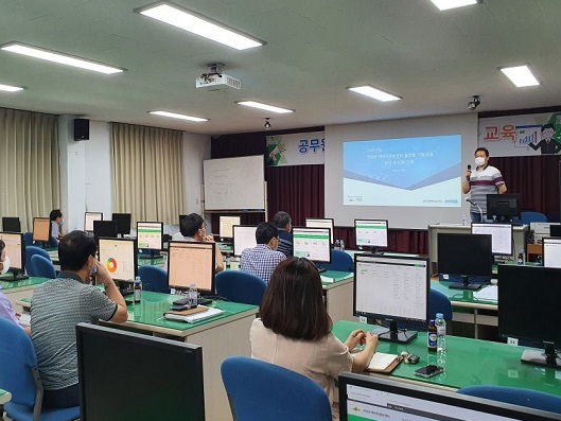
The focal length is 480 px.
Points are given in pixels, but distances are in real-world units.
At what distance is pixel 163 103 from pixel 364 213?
4572 mm

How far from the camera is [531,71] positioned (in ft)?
18.0

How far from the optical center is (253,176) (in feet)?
35.1

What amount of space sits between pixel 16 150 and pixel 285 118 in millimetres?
4587

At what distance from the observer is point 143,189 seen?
31.7 feet

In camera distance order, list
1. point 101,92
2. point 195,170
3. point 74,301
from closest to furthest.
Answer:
point 74,301 → point 101,92 → point 195,170

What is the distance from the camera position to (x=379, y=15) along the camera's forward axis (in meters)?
3.64

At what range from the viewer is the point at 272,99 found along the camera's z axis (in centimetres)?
697

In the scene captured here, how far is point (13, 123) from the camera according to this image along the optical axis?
24.9 feet

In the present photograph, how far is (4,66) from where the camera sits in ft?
16.2

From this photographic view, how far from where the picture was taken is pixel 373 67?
17.1ft

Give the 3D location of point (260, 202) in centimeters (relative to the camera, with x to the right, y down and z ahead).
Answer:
(-45, -19, 1062)

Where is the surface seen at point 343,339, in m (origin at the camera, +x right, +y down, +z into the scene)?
(0.34, 0.70, 2.65)

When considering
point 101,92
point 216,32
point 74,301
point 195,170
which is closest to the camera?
point 74,301

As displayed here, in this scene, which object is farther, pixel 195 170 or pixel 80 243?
pixel 195 170

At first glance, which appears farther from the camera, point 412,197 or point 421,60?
point 412,197

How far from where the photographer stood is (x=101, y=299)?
2.52 meters

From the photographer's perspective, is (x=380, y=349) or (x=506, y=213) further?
(x=506, y=213)

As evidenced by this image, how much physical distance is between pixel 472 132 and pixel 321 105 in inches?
112

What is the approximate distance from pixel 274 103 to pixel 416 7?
3958 mm

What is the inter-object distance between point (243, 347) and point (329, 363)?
1527 millimetres

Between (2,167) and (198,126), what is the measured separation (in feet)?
12.4

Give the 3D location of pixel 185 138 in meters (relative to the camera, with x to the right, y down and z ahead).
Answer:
(-2.17, -1.64, 10.79)
